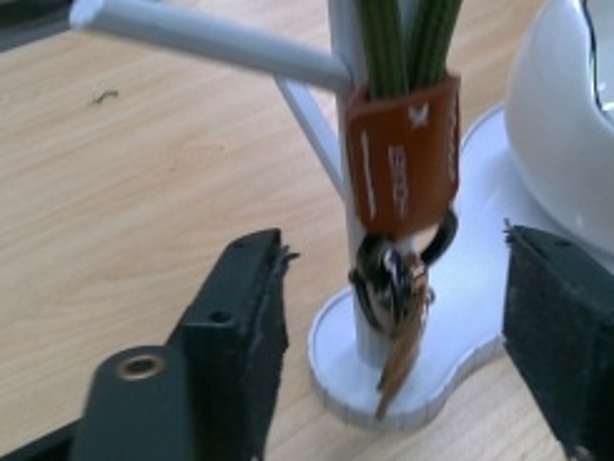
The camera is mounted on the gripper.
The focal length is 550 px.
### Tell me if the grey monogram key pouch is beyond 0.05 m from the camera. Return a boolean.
I don't see a grey monogram key pouch.

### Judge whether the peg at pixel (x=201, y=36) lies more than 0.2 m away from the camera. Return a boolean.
false

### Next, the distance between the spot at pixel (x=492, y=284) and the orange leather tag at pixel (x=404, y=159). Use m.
0.130 m

